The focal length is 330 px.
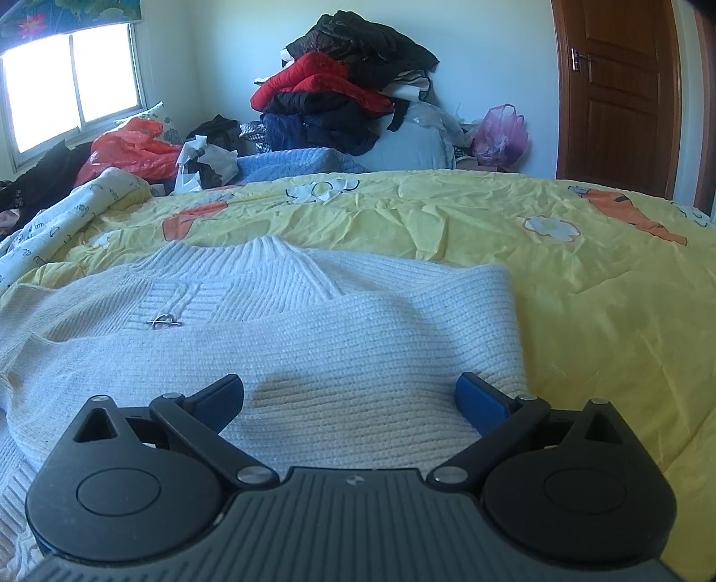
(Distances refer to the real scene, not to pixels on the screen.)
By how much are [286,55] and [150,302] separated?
1850mm

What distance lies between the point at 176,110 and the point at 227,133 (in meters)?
0.556

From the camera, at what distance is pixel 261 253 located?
277mm

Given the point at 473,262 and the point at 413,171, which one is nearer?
the point at 473,262

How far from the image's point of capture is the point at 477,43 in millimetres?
1405

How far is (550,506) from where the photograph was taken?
1.66 inches

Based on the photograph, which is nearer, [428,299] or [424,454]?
[424,454]

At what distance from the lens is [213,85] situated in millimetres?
2105

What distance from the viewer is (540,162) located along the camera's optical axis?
167.0 cm

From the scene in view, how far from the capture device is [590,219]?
0.287m

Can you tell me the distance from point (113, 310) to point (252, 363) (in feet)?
0.600

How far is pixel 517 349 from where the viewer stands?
0.463ft

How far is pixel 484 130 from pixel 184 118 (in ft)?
7.185

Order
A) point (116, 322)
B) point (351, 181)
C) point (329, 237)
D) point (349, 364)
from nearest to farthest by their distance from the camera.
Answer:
point (349, 364) → point (116, 322) → point (329, 237) → point (351, 181)

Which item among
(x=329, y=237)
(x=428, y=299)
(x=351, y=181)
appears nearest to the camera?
(x=428, y=299)

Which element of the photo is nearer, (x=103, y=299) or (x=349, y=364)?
(x=349, y=364)

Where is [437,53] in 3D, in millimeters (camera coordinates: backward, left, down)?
(-1533, -498, -1448)

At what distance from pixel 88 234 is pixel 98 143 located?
0.527 metres

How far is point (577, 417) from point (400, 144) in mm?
1588

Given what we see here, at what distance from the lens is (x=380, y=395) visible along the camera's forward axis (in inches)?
5.15

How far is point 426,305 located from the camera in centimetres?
17.5

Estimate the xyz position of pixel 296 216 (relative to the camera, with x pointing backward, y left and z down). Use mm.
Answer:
(-349, 61, -90)

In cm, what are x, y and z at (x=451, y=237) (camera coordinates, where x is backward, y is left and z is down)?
(-27.5, -8.4, -5.3)
